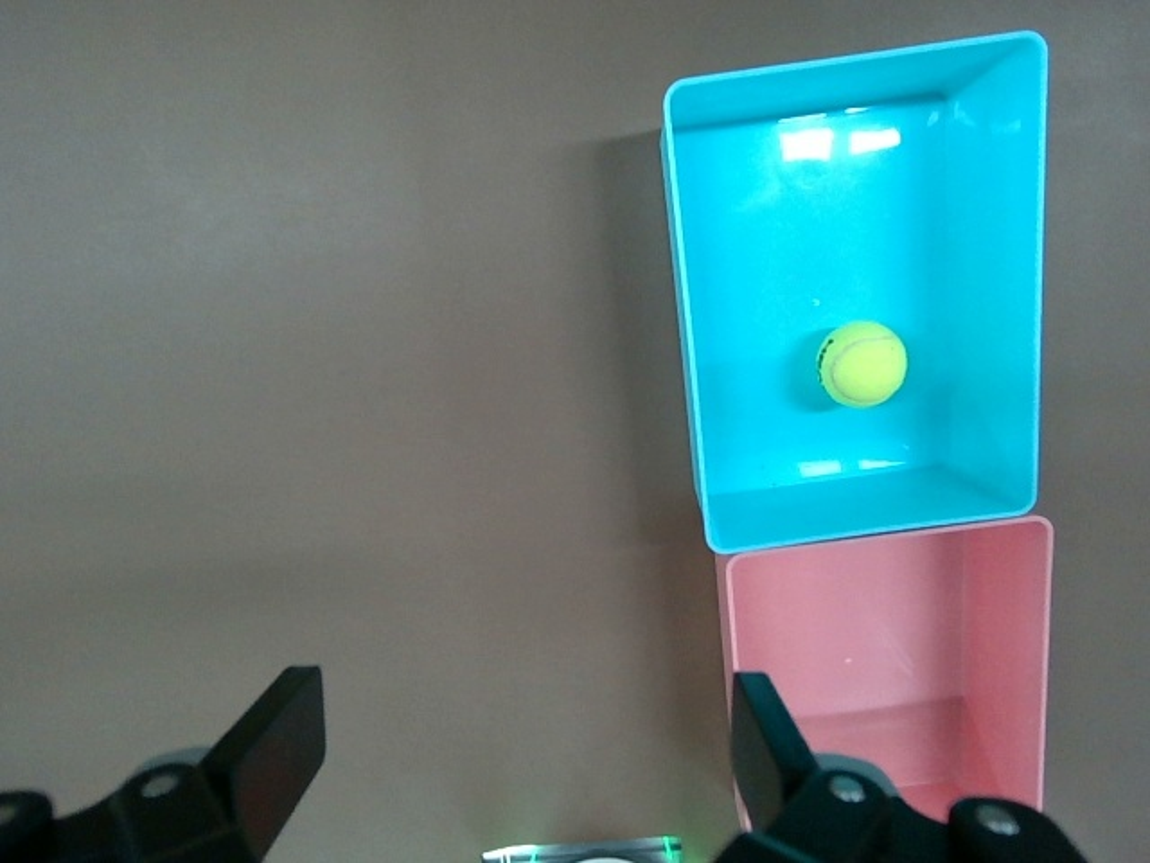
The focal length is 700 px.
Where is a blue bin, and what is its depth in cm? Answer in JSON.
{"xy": [865, 187], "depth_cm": 54.2}
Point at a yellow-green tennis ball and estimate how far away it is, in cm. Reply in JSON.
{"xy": [859, 355], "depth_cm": 51.7}
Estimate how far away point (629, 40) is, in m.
0.515
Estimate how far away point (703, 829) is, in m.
0.671
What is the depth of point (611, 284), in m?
0.555
